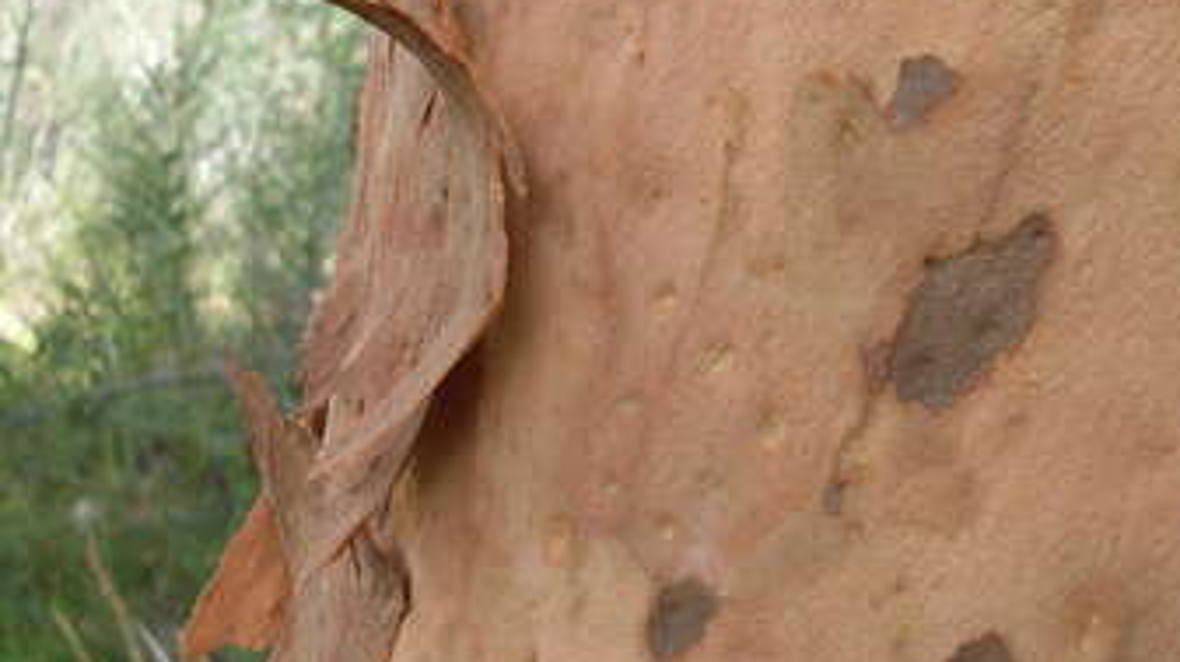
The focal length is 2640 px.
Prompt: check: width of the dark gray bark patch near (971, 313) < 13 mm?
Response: no

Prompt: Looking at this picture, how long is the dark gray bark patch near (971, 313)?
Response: 56 mm

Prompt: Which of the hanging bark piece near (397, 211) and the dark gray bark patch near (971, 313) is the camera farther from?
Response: the hanging bark piece

